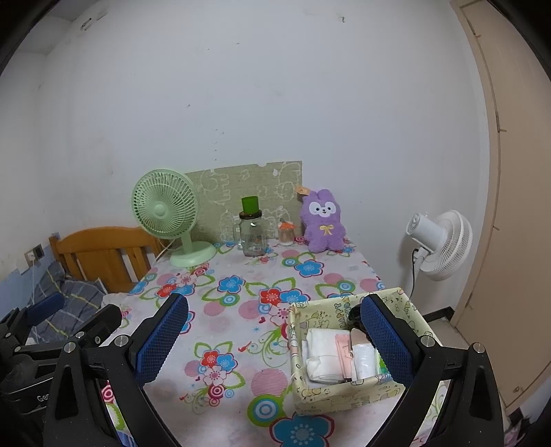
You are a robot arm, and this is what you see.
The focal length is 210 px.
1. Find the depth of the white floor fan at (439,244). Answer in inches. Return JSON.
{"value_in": 24.0}
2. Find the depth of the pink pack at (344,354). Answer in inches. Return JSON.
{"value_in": 9.8}
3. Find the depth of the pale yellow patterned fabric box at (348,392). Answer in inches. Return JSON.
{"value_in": 6.7}
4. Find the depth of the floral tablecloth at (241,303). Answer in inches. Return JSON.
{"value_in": 18.6}
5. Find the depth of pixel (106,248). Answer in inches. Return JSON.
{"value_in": 31.0}
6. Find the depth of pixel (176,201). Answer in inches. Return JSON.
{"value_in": 21.0}
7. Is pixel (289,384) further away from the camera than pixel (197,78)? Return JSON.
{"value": false}
